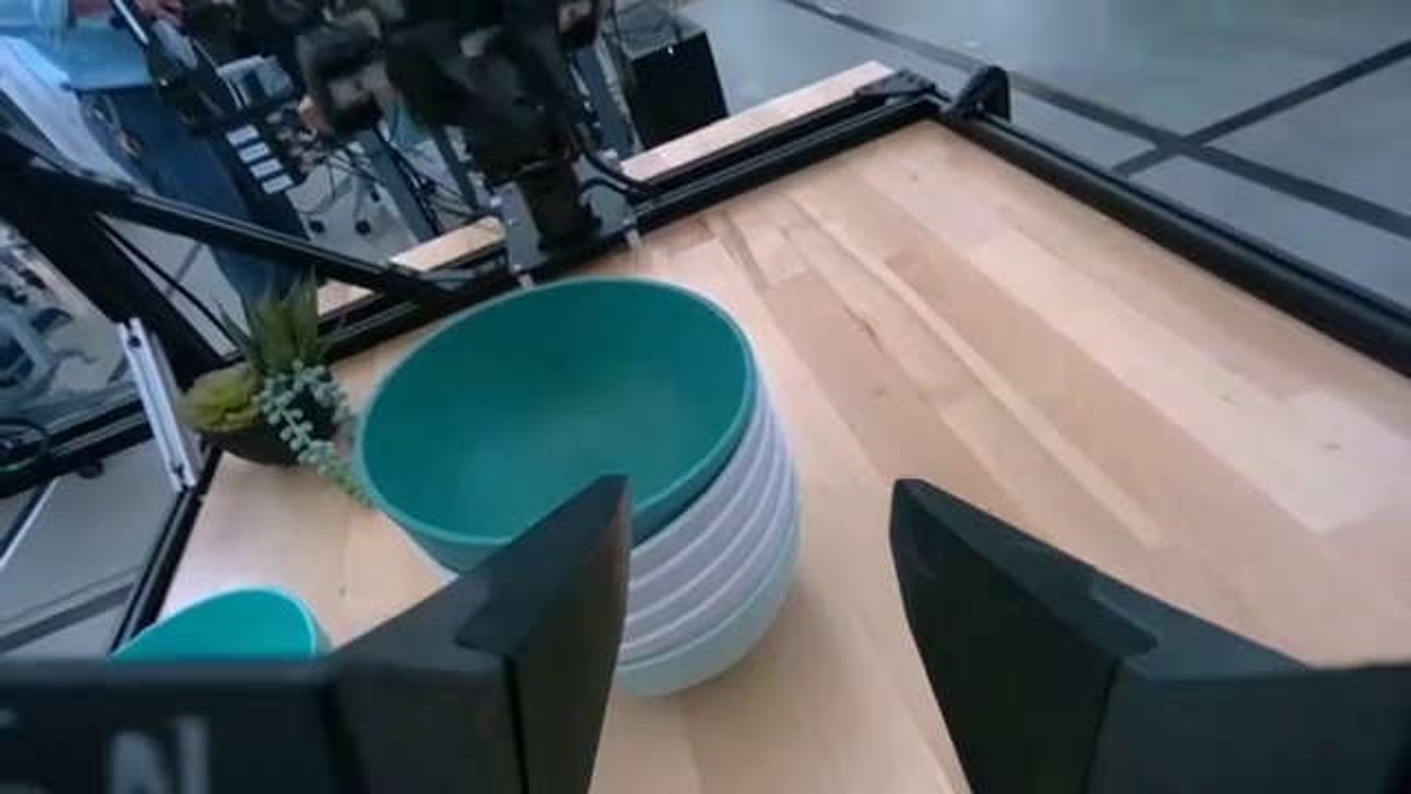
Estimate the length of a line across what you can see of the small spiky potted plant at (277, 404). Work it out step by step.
True span: about 11.1 cm
Edges: (195, 428), (341, 387)
Apparent span = sqrt((341 - 195)^2 + (428 - 387)^2) = 152 px
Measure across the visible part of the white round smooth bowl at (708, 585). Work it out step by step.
True span: about 8.2 cm
Edges: (643, 656), (790, 483)
Apparent span = sqrt((790 - 643)^2 + (656 - 483)^2) = 227 px
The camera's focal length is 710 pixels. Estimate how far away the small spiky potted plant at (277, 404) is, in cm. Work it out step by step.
Depth = focal length * true span / apparent span = 710 * 11.1 / 152 = 51.8 cm
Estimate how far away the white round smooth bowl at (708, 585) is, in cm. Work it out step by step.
Depth = focal length * true span / apparent span = 710 * 8.2 / 227 = 25.6 cm
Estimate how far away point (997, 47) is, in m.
3.055
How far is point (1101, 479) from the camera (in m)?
0.347
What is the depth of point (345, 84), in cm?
37.6
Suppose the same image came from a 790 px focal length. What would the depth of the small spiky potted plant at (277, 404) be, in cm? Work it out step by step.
Depth = focal length * true span / apparent span = 790 * 11.1 / 152 = 57.7 cm
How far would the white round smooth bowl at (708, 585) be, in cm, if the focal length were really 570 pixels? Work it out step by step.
Depth = focal length * true span / apparent span = 570 * 8.2 / 227 = 20.6 cm
